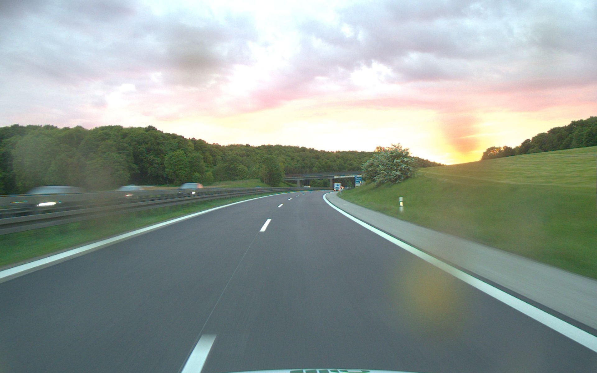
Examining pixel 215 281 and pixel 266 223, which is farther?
pixel 266 223

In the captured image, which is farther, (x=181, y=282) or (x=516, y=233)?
(x=516, y=233)

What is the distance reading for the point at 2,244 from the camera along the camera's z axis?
35.4 ft

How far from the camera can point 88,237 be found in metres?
13.2

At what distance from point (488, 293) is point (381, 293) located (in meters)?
1.54

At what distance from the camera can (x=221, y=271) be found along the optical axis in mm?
8730

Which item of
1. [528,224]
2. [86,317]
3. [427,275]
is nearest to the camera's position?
[86,317]

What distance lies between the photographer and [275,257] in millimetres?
10389

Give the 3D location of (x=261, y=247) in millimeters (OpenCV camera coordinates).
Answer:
(-998, 1463, 11998)

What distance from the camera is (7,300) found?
649cm

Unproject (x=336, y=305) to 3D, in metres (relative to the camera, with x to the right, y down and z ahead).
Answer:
(0.42, 1.48, 6.39)

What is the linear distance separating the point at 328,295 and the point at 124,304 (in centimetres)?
264

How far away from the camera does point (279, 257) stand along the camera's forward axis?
10407mm

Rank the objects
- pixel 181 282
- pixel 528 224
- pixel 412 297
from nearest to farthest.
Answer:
1. pixel 412 297
2. pixel 181 282
3. pixel 528 224

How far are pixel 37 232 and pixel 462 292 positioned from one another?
32.8 feet

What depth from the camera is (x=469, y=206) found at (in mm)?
22996

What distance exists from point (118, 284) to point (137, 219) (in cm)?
1140

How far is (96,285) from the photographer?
7.53 m

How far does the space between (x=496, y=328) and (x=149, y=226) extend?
1389 cm

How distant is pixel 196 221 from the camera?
798 inches

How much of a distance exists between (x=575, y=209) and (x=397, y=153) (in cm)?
4135

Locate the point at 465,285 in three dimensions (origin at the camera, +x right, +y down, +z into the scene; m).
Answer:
(2.50, 1.50, 7.73)

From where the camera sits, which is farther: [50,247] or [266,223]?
[266,223]
